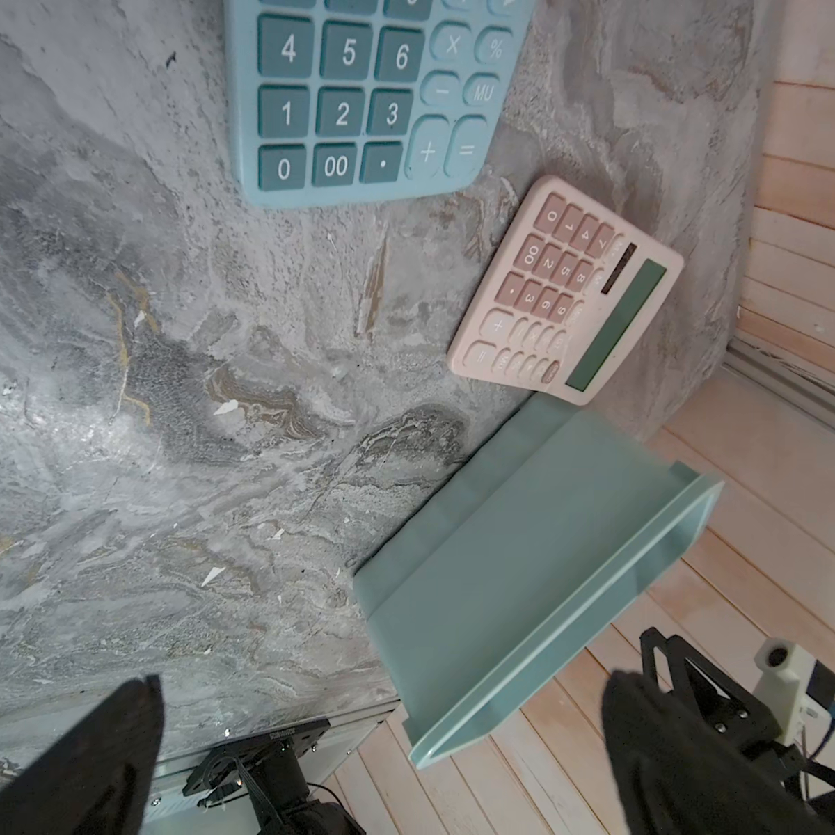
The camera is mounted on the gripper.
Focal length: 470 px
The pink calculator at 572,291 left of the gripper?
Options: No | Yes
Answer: No
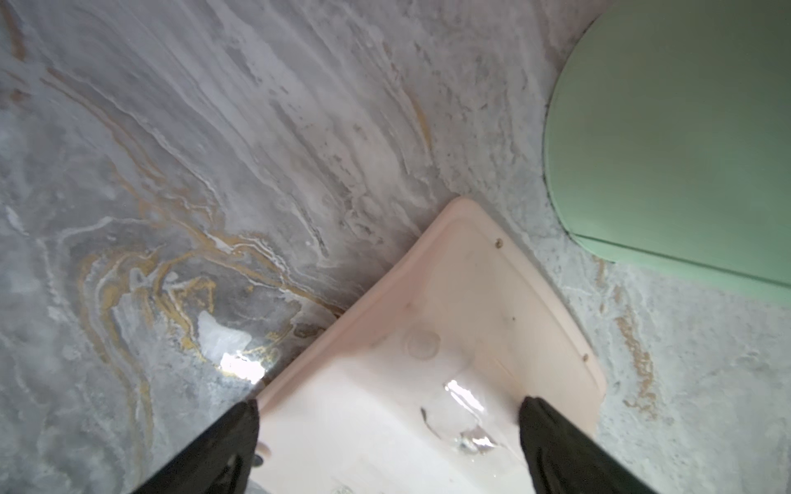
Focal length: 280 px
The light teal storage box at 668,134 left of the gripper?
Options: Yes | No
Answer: No
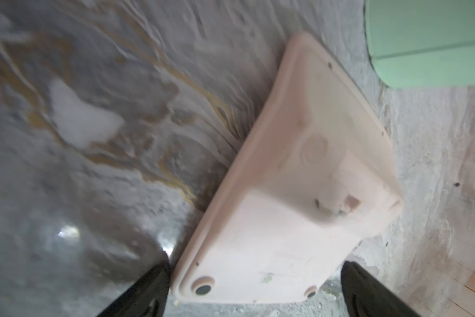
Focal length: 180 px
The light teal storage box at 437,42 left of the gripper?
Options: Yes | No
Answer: No
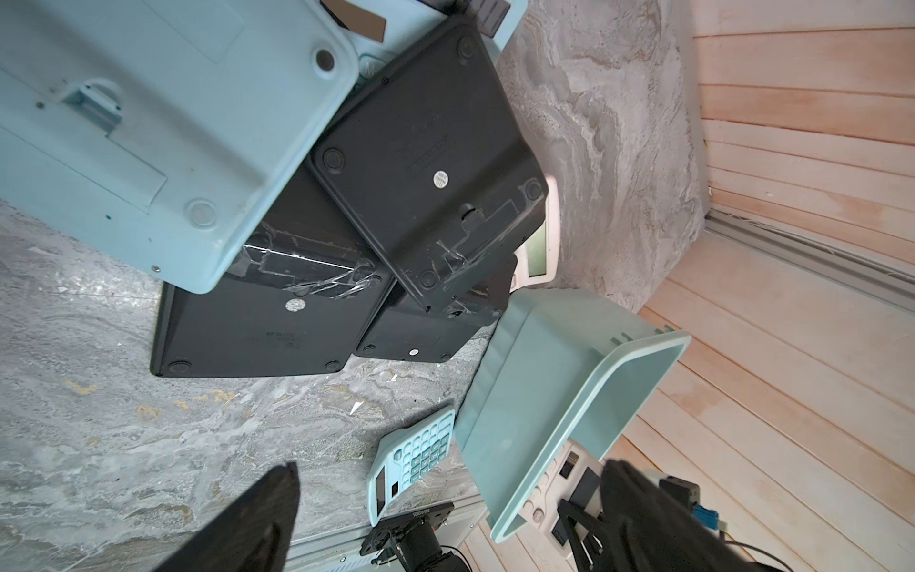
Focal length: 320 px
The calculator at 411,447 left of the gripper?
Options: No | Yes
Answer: Yes
